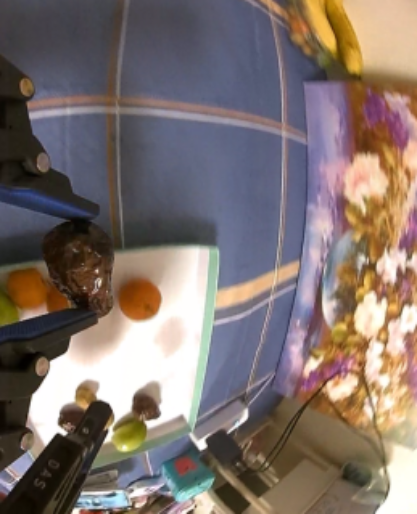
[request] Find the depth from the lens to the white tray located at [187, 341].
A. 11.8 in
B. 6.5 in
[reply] A
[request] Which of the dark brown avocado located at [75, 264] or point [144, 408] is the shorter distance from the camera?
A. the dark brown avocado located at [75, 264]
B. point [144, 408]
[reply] A
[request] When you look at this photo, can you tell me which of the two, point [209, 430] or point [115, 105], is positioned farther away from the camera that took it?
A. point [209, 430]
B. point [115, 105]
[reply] A
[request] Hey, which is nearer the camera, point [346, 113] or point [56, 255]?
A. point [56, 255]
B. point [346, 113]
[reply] A
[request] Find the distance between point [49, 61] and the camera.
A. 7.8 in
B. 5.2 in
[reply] B
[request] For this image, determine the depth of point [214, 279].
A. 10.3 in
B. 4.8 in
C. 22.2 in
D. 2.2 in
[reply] A
